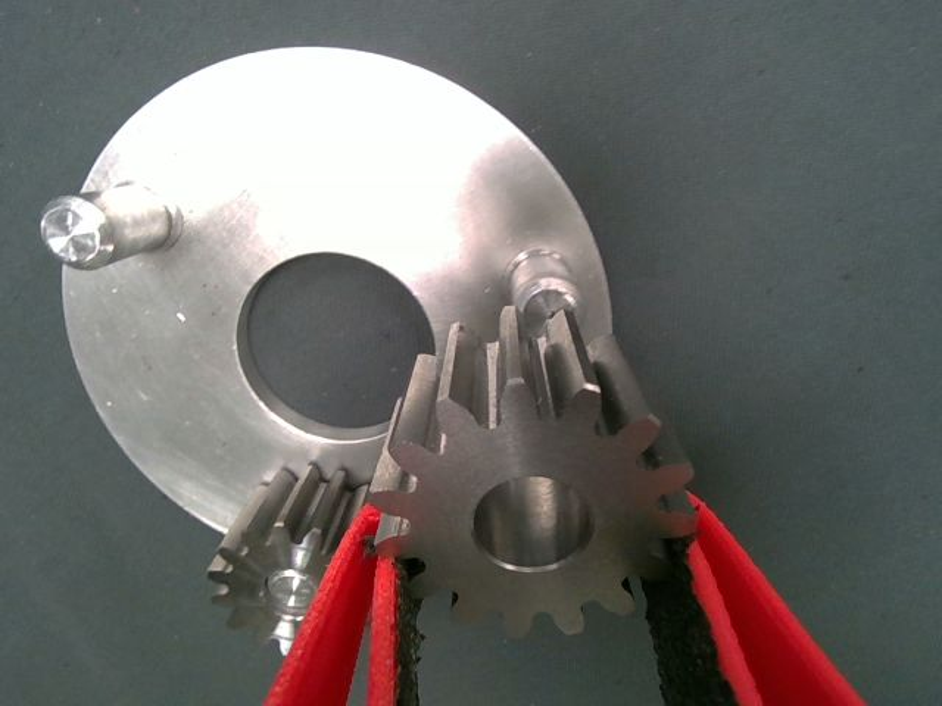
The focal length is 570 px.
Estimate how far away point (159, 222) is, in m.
0.12
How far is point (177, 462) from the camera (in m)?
0.15
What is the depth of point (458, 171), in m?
0.12
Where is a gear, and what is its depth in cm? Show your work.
Position in the image: (561, 522)
Endpoints: (395, 555), (647, 406)
Size in the image = sqrt((647 - 395)^2 + (555 - 406)^2) = 293 px
Real size: about 3.8 cm
Depth = focal length * real size / size in the image = 570 * 3.8 / 293 = 7.4 cm
